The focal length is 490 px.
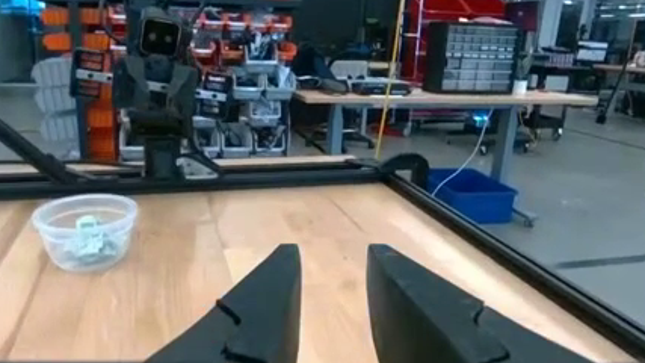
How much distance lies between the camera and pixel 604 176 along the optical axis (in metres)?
4.092

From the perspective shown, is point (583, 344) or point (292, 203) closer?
point (583, 344)

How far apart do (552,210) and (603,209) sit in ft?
1.251

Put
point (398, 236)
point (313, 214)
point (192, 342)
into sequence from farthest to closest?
point (313, 214)
point (398, 236)
point (192, 342)

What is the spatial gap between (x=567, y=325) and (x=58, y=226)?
52.3 cm

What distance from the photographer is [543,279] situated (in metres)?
0.518

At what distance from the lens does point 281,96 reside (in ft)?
7.515

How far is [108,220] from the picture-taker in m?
0.543

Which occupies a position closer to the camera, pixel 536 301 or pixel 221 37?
pixel 536 301

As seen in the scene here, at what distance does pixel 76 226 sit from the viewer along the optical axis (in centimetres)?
53.0

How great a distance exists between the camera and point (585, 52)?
17.444 feet

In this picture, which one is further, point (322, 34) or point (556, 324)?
point (322, 34)

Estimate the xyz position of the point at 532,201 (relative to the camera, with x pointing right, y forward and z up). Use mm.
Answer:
(1415, 3420, -137)

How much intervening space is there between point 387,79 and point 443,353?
2691 mm

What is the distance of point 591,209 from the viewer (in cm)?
332.4

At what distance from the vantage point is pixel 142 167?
2.538ft

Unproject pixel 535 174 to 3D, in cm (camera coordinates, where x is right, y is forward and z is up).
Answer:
(169.3, 403.3, 5.6)

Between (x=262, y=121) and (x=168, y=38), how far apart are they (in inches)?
68.19

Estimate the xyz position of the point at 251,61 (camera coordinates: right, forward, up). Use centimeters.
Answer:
(-33.0, 222.4, 55.3)

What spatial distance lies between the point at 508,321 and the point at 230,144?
7.453 feet

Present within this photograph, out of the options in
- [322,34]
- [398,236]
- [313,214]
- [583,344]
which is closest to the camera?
[583,344]

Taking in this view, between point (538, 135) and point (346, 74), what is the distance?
3.150m

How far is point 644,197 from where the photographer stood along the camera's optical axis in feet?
11.928
